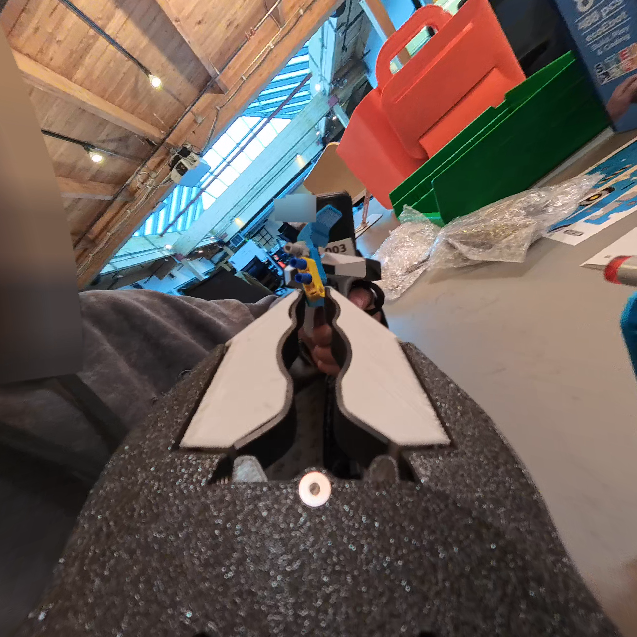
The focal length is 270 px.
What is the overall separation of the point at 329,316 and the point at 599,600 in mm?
151

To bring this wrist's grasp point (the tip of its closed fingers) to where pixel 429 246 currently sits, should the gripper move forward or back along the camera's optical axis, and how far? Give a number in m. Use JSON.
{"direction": "forward", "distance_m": 0.259}

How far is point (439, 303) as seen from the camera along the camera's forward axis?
32.4 cm

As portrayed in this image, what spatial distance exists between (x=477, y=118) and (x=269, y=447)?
0.70 m

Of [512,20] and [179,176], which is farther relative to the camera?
[179,176]

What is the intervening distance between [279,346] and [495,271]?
29.8 centimetres

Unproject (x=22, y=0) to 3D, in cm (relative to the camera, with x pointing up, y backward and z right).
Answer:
(241.0, -202.8, -224.9)

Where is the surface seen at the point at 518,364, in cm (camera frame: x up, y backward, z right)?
(-3.4, -19.6, 14.7)

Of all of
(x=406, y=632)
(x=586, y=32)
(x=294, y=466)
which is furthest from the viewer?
(x=586, y=32)

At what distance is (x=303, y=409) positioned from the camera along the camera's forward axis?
313 millimetres

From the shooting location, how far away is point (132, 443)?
0.209ft

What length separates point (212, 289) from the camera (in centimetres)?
133.8

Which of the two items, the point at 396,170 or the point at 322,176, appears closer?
the point at 396,170

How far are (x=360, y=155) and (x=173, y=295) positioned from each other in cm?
61.7

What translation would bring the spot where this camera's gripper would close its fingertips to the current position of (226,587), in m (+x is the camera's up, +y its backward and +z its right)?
(-0.056, 0.112, -0.013)

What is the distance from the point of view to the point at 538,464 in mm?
145

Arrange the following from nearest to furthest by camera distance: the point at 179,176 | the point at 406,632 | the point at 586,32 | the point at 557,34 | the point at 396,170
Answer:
the point at 406,632 → the point at 586,32 → the point at 396,170 → the point at 557,34 → the point at 179,176

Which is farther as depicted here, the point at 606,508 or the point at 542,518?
the point at 606,508

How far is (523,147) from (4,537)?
62.9 cm

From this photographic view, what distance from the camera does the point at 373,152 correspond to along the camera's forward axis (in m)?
0.63

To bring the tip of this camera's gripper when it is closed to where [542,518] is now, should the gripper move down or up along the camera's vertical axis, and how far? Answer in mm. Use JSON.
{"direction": "down", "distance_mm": 53}

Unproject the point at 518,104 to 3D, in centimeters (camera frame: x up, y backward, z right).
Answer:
(40.1, -50.0, 37.4)

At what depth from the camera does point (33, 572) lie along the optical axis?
0.519 ft

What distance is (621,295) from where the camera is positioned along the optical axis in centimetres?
18.2

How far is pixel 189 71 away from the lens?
143.65 inches

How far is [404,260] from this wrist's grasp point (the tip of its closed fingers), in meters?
0.32

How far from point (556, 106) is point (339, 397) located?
19.96 inches
